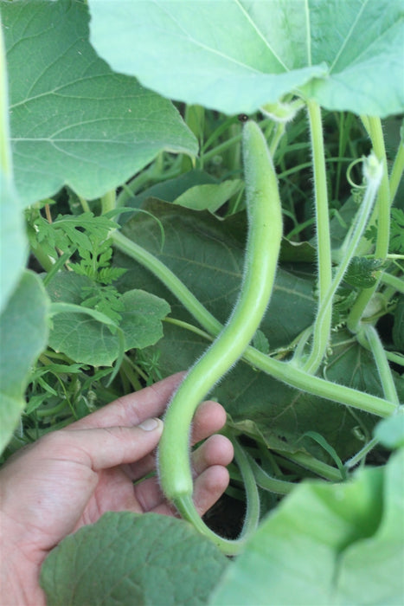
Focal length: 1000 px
[INFO] depth of the curved green gourd: 59.0 cm.
[INFO] the point at 16,335 distance from lens: 49.7 cm.
[INFO] depth reading for the point at 234,37: 57.8 cm.
[INFO] estimated depth of the point at 39,463: 58.3 cm.
